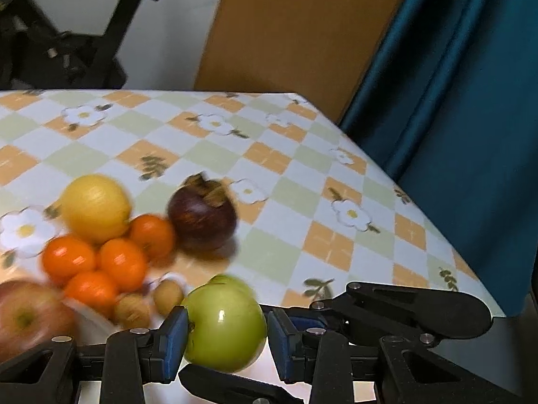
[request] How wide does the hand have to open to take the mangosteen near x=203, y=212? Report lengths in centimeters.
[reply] Maybe 5.3 cm.
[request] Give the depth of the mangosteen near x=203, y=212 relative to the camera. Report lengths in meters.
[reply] It's roughly 0.278 m from the lens.
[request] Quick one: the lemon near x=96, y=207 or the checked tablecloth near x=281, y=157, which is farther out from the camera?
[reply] That would be the checked tablecloth.
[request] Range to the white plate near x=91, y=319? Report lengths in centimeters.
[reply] Somewhere near 20.7 cm.
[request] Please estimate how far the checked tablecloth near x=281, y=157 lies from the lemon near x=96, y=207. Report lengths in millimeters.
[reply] roughly 292 mm
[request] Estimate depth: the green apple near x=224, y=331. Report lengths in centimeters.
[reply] About 14.7 cm from the camera.
